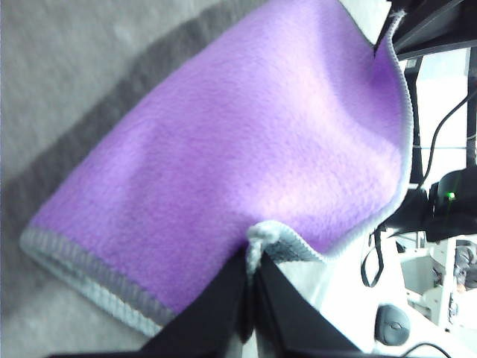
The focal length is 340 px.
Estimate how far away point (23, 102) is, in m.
0.112
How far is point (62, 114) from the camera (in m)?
0.123
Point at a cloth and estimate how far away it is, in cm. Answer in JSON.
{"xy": [282, 127], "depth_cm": 14.8}
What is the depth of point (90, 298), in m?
0.131
